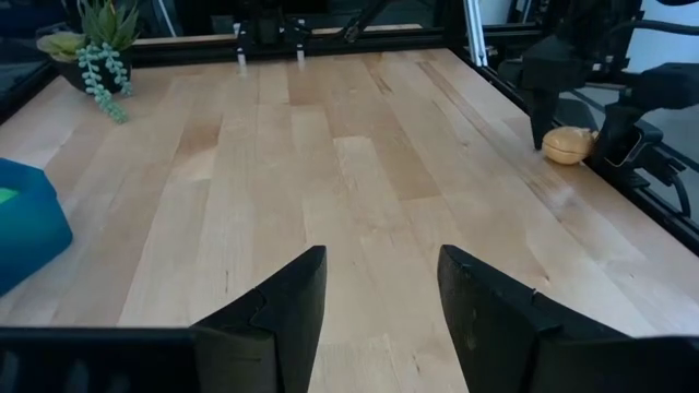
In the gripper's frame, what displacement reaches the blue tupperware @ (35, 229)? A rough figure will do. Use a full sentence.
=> Measured from the fingertips in the gripper's frame, the blue tupperware @ (35, 229) lies 26 centimetres to the left, 6 centimetres down and 15 centimetres forward.
